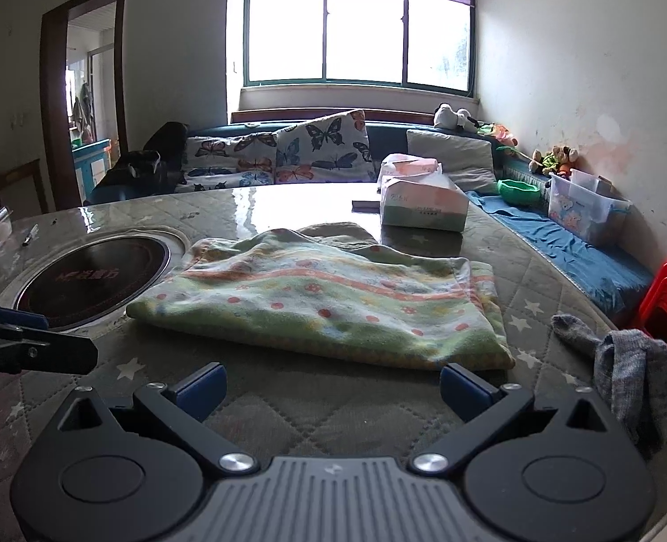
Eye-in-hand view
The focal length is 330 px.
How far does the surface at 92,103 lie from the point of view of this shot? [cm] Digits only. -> 292.8
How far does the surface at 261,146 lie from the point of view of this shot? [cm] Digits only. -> 182.5
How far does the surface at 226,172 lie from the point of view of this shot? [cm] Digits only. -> 176.5
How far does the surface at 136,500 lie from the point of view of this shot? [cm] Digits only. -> 3.8
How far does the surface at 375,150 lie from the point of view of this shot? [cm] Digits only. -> 197.8
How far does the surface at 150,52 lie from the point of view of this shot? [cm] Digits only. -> 161.7
